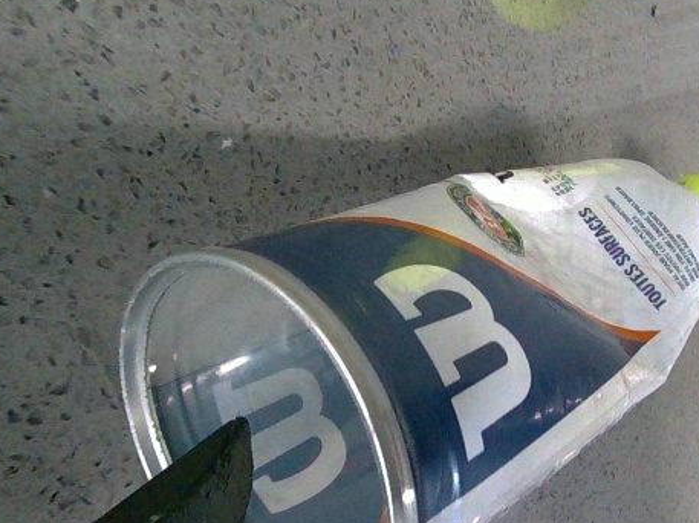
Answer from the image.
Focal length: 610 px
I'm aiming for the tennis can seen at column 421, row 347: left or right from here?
left
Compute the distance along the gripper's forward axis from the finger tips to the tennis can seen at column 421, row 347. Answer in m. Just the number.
0.011
